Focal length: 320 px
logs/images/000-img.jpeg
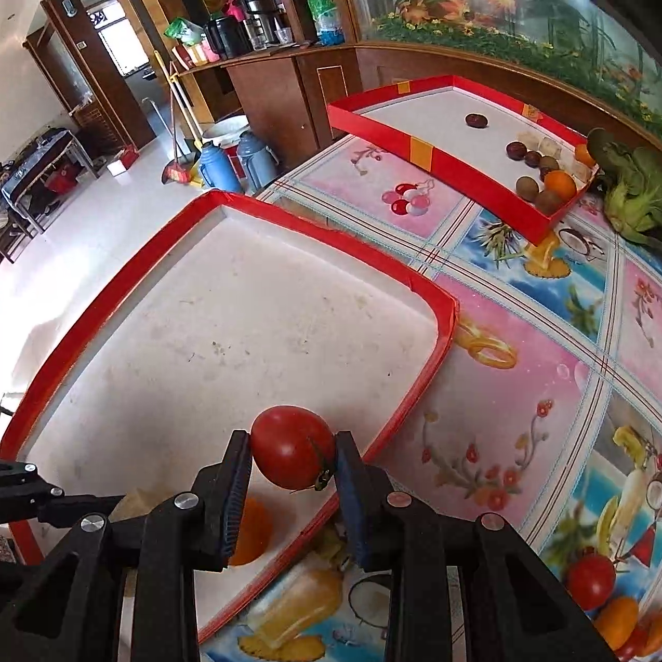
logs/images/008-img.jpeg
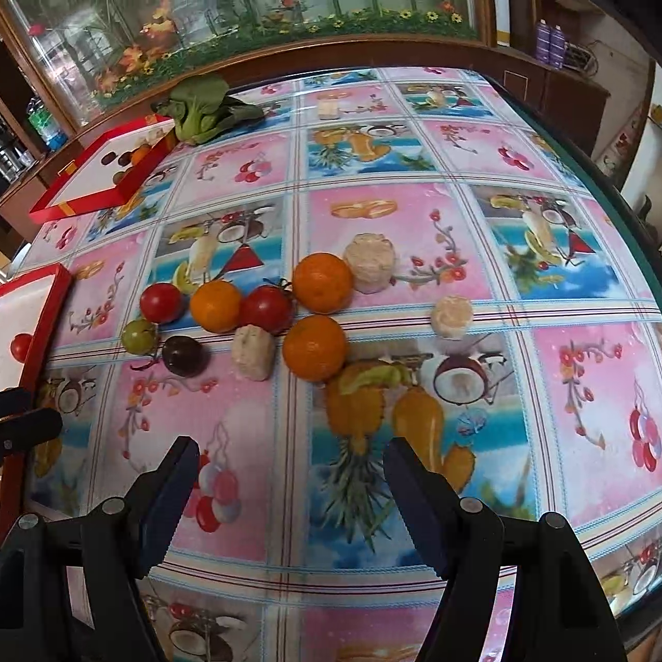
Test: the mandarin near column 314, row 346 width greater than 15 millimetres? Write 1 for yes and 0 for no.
1
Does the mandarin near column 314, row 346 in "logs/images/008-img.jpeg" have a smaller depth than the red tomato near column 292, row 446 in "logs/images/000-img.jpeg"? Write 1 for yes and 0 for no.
0
